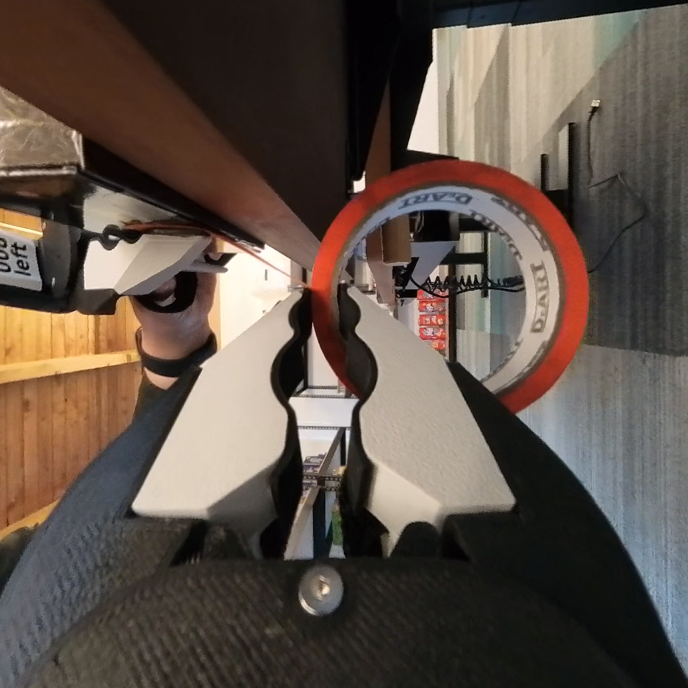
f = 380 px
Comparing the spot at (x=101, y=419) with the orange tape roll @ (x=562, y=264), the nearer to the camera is the orange tape roll @ (x=562, y=264).
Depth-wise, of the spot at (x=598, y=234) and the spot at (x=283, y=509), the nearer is the spot at (x=283, y=509).
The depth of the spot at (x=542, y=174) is 6 ft.
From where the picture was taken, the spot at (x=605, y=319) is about 4 ft away.
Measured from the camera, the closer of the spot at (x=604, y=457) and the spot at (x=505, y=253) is the spot at (x=604, y=457).
